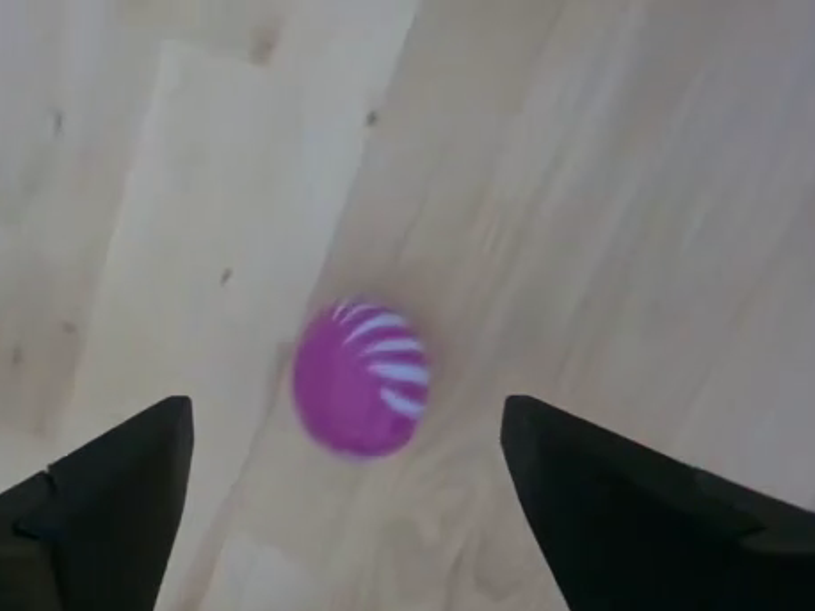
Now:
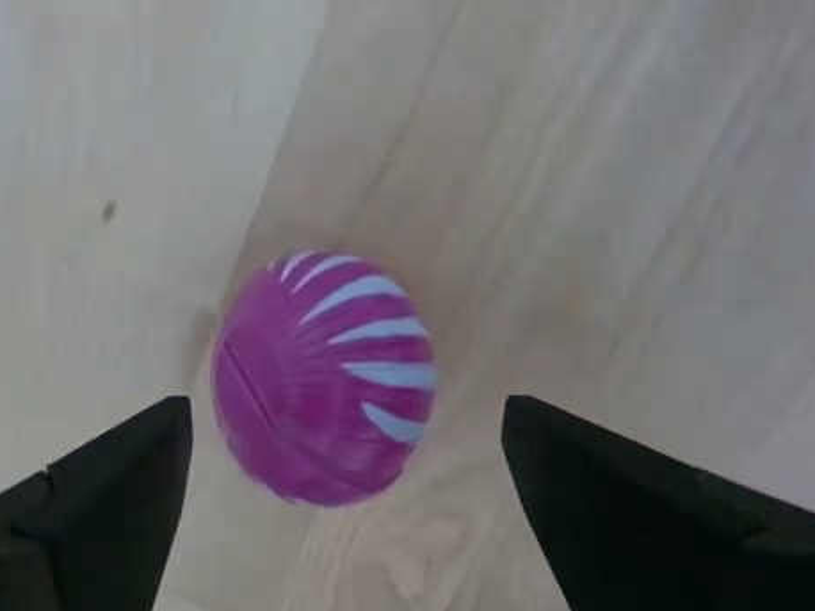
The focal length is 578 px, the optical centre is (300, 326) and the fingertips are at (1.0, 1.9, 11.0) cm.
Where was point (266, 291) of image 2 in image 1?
[324, 324]
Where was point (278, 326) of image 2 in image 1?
[331, 346]
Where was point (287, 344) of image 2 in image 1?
[336, 352]
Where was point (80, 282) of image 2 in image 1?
[206, 321]
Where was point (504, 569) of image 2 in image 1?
[496, 528]
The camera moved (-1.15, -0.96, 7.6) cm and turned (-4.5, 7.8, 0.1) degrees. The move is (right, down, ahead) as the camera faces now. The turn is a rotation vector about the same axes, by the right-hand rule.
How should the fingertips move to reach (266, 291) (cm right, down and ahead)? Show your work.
Same point in image 1: (324, 324)
Lens distortion: small
Without the rotation = (324, 324) rotated by (4.5, -7.8, -0.1) degrees = (245, 278)
Parallax in x = 245 - 266 = -21 px
Pixels from centre = 245 - 300 = -55 px
Depth = (focal length × move right - pixels from centre × move ahead) / parallax = (578 × (-1.15) - (-55) × 7.6) / (-21) = (-664.7 - (-418)) / (-21) = -246.7 / (-21) = 11.7 cm
Right of the camera = (x - centre x) × depth / focal length = (266 - 300) × 11.7 / 578 = -0.7 cm
Down from the camera = (y - centre y) × depth / focal length = (291 - 326) × 11.7 / 578 = -0.7 cm
Offset = (right, down, depth) - fingertips = (-0.7, -0.7, 11.7) - (1.0, 1.9, 11.0) = (-1.7, -2.6, 0.7) cm
Is that point where the fingertips would close? no
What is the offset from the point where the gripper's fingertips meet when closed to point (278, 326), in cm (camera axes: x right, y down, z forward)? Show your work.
Same point in image 1: (331, 346)
Lens distortion: small
Without the rotation = (331, 346) rotated by (4.5, -7.8, -0.1) degrees = (252, 301)
Parallax in x = 252 - 278 = -26 px
Pixels from centre = 252 - 300 = -48 px
Depth = (focal length × move right - pixels from centre × move ahead) / parallax = (578 × (-1.15) - (-48) × 7.6) / (-26) = (-664.7 - (-364.8)) / (-26) = -299.9 / (-26) = 11.5 cm
Right of the camera = (x - centre x) × depth / focal length = (278 - 300) × 11.5 / 578 = -0.4 cm
Down from the camera = (y - centre y) × depth / focal length = (326 - 326) × 11.5 / 578 = 0.0 cm
Offset = (right, down, depth) - fingertips = (-0.4, 0.0, 11.5) - (1.0, 1.9, 11.0) = (-1.4, -1.9, 0.5) cm
Is that point where the fingertips would close? maybe
